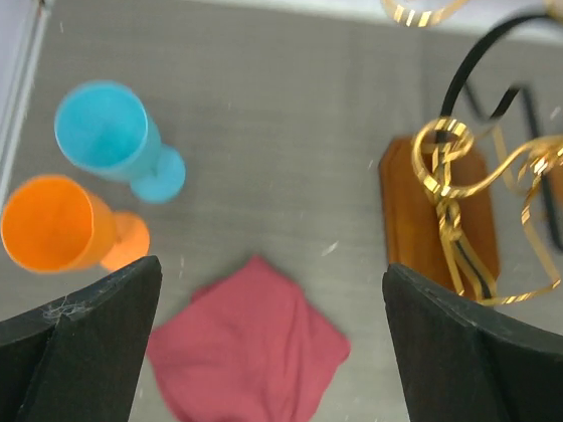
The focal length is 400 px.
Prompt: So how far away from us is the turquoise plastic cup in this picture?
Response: ~39.5 centimeters

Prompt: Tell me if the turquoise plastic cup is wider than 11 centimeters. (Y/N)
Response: N

